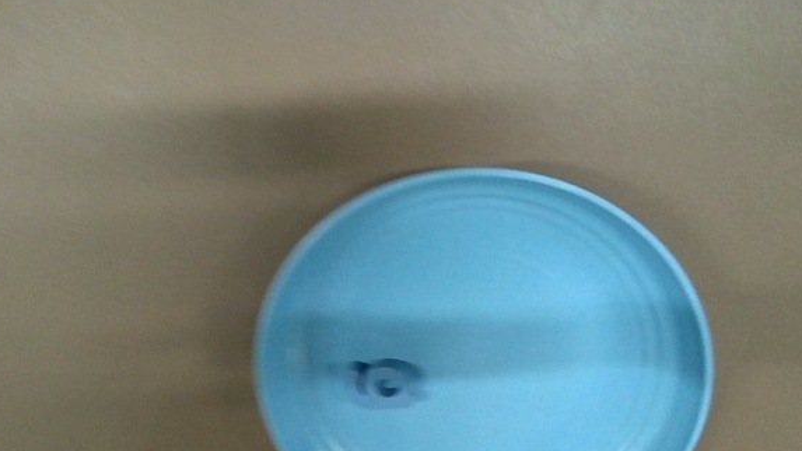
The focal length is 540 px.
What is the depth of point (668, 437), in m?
0.244
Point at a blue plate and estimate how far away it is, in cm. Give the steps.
Position in the image: (473, 327)
Edge pixels: (256, 365), (711, 365)
Span in the image = 711 - 256 = 455 px
Physical span ≈ 19.6 cm
Depth = focal length · physical span / span in the image = 540 · 19.6 / 455 = 23.3 cm
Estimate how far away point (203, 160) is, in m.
0.241
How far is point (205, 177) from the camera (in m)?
0.243
